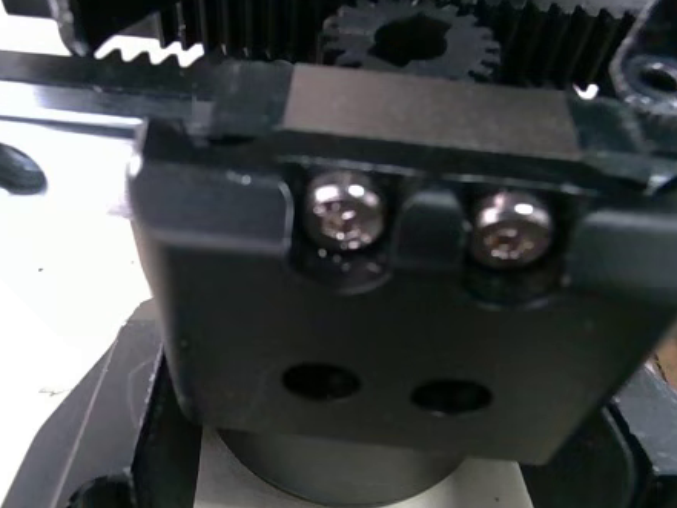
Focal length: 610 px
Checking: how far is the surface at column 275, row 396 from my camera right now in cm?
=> ~5.5 centimetres
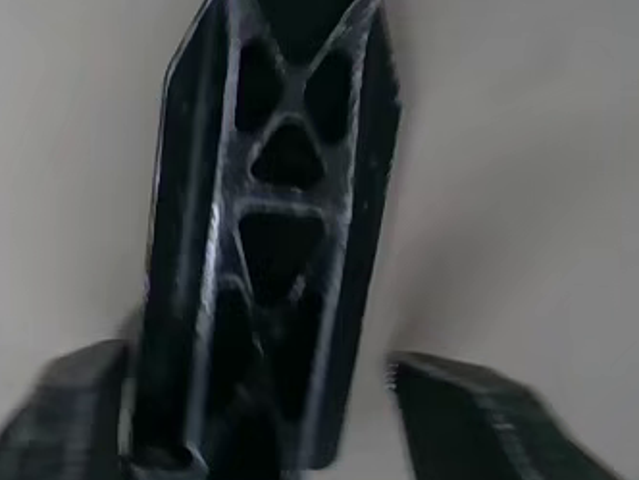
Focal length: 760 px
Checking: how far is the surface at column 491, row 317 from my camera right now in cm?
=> ~9.7 centimetres
